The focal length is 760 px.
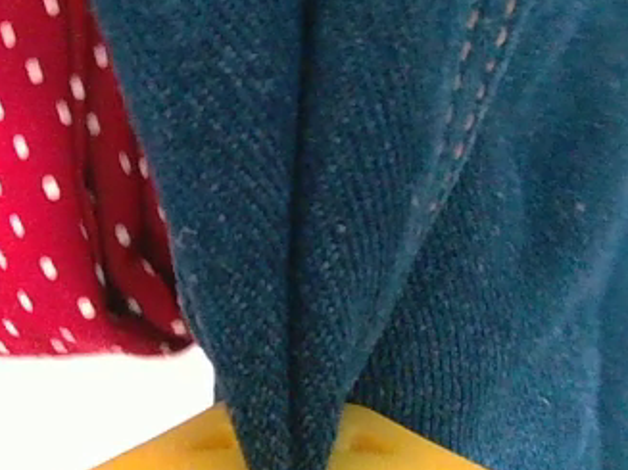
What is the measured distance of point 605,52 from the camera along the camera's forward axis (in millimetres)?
174

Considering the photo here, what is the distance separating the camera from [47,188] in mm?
172

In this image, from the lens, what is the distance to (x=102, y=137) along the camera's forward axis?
173 mm

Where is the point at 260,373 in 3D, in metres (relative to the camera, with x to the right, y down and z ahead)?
(-0.005, 0.013, 0.073)

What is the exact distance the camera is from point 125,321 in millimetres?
179

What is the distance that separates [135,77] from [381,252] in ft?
0.101

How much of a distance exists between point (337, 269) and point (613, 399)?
154 millimetres

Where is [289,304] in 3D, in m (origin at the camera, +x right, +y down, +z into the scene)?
(-0.003, 0.007, 0.076)

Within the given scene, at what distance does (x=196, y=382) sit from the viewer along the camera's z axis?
0.266 meters

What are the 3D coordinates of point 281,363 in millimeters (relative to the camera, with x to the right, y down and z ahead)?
(-3, 12, 74)

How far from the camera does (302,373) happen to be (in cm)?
7.5

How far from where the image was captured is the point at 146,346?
18.2 centimetres

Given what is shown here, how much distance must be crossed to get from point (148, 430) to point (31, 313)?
4.06 inches

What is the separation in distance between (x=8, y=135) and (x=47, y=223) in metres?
0.023

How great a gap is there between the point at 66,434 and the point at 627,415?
0.609 ft

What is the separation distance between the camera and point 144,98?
0.073 meters

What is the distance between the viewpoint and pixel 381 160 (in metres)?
0.081

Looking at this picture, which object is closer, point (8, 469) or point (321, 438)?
point (321, 438)
